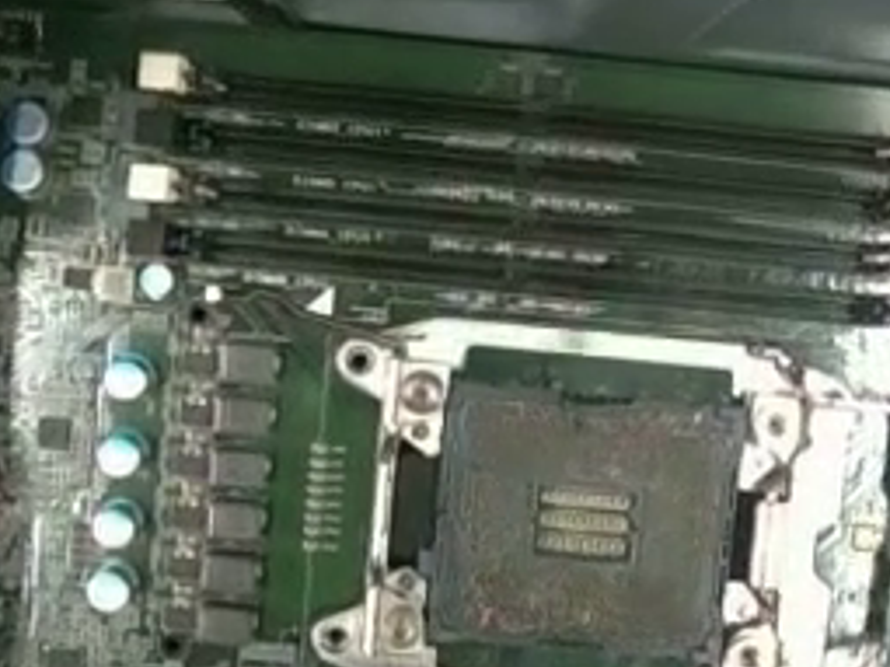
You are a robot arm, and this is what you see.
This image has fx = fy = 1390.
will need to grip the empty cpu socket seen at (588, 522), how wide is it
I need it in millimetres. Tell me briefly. In reality, the empty cpu socket seen at (588, 522) is 59 millimetres wide.
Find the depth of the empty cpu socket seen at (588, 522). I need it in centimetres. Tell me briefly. In camera coordinates, the empty cpu socket seen at (588, 522) has a depth of 27.6 centimetres.
